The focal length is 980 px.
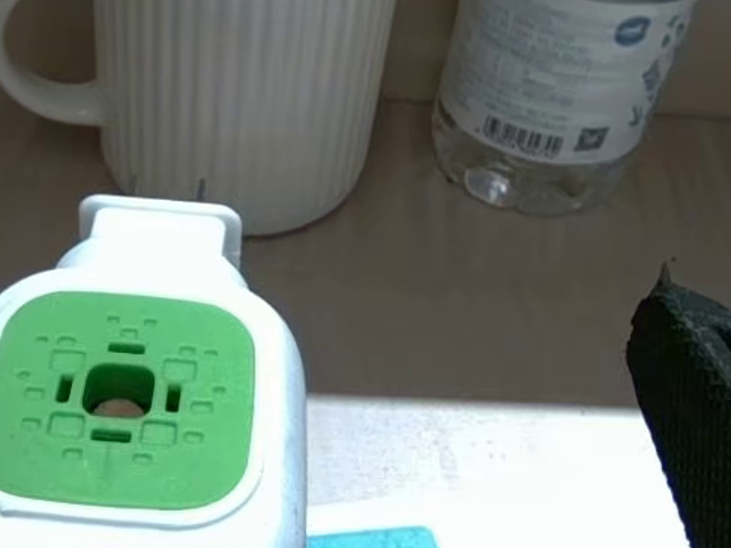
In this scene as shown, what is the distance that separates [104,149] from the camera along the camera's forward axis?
30.8 cm

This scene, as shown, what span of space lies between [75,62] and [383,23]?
10.4 centimetres

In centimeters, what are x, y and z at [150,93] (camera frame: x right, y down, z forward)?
(-6.2, -5.1, 27.8)

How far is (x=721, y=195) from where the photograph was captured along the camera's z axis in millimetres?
367

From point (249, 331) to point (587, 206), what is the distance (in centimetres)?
23.1

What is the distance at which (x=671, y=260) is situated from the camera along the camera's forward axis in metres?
0.337

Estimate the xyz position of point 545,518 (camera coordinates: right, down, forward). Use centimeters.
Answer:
(4.4, 6.1, 24.9)

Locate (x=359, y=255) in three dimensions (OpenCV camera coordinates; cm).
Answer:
(-0.3, -0.5, 31.3)

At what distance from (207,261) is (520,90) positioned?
0.620ft

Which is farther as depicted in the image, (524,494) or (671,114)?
(671,114)

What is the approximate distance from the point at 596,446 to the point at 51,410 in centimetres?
18.5

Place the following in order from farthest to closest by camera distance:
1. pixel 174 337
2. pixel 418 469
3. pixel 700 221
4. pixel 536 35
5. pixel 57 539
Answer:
pixel 700 221
pixel 536 35
pixel 418 469
pixel 174 337
pixel 57 539

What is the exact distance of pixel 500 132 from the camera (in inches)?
12.70

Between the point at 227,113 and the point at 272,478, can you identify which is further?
the point at 227,113

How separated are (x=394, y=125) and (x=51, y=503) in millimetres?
275

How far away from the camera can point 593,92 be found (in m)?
0.309

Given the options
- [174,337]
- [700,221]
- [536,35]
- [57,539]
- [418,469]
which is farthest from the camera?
[700,221]

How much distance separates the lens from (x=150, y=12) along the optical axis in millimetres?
262

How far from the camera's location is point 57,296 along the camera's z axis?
0.130 m

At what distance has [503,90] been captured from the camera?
0.315 metres

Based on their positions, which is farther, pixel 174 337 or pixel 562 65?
pixel 562 65

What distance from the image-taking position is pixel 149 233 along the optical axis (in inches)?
5.86

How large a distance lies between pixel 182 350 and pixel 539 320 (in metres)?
0.192
